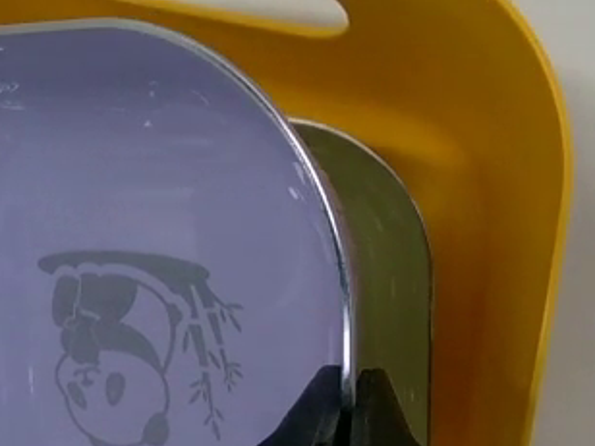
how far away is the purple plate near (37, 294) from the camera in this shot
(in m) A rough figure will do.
Close to 0.19 metres.
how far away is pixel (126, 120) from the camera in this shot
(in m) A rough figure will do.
Close to 0.18 metres.
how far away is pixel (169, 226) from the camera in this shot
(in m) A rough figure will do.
Close to 0.18 metres.
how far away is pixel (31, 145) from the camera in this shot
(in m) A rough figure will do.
Close to 0.18 metres.
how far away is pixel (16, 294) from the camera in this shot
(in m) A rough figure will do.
Close to 0.19 metres.
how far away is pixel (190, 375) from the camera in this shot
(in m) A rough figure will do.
Close to 0.18 metres.
